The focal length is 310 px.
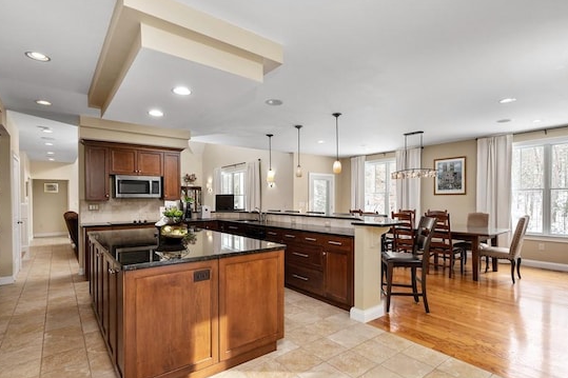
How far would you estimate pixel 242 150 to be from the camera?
9.35 meters

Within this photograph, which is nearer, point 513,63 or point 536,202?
point 513,63

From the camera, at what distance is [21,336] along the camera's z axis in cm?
279

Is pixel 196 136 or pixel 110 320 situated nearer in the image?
pixel 110 320

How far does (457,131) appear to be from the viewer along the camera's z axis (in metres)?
5.74

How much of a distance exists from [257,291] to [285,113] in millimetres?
2995

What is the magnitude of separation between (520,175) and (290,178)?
199 inches

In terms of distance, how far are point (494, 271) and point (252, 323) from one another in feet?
15.8

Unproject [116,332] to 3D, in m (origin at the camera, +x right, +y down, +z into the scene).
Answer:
(-1.12, 0.96, 2.03)

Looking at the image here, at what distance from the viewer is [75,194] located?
11138 mm

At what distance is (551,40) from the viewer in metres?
2.53

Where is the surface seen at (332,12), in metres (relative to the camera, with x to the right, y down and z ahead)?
(0.34, -1.23, 2.17)

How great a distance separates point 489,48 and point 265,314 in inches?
116

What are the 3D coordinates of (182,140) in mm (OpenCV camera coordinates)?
(-1920, -912, 5879)

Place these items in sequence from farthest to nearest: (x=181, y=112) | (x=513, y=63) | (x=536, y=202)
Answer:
(x=536, y=202)
(x=181, y=112)
(x=513, y=63)

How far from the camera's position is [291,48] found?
8.84 ft

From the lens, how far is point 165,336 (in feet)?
6.35

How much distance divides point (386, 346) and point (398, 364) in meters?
0.28

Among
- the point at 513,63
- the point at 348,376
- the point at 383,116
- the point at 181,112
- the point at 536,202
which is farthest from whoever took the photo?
the point at 536,202

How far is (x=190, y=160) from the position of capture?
35.7 ft

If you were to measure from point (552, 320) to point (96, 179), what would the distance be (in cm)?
643

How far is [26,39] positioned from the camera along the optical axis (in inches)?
103

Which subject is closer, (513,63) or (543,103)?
(513,63)
